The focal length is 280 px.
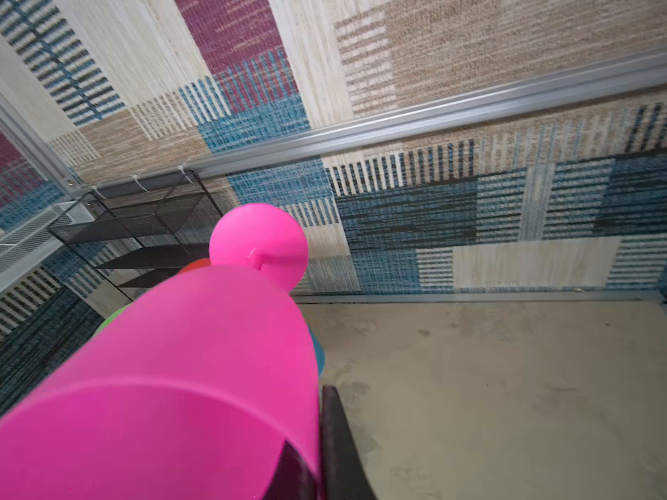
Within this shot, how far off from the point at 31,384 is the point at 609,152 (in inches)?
44.94

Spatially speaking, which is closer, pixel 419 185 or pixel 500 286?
pixel 419 185

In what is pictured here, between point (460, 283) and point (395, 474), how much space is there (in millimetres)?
367

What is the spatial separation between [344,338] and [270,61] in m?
0.502

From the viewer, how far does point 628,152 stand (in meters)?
0.416

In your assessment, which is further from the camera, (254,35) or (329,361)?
(329,361)

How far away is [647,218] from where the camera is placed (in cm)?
46.6

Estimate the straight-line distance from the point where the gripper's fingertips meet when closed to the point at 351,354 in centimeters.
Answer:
51.5

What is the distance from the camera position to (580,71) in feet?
1.058

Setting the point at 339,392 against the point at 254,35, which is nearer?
the point at 254,35

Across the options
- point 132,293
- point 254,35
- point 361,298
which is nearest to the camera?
point 254,35

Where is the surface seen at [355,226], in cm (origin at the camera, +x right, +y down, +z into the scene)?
(4.5, -4.5, 59.6)

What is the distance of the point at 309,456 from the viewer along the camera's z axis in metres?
0.062

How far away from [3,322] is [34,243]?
16.2 centimetres

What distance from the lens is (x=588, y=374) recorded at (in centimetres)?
45.7

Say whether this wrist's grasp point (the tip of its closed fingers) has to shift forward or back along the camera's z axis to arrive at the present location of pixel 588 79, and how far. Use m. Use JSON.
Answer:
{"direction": "forward", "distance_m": 0.228}

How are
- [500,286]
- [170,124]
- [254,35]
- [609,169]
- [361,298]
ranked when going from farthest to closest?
[361,298] > [500,286] > [170,124] > [609,169] > [254,35]

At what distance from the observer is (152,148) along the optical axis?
0.554 meters

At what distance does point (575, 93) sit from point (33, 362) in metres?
1.051

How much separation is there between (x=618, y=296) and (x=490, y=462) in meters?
0.382

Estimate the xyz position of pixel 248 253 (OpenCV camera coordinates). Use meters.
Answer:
(-0.065, 0.002, 0.211)

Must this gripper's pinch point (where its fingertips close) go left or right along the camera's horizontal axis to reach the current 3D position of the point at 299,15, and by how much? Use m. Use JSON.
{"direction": "left", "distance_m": 0.040}

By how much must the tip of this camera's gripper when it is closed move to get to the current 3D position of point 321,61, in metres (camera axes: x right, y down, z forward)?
(-0.012, -0.304, 0.307)

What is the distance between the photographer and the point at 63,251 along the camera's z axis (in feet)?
2.131

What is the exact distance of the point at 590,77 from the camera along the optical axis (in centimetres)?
32.1

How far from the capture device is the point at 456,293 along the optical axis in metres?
0.644

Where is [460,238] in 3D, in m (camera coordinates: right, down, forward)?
(0.245, -0.022, 0.562)
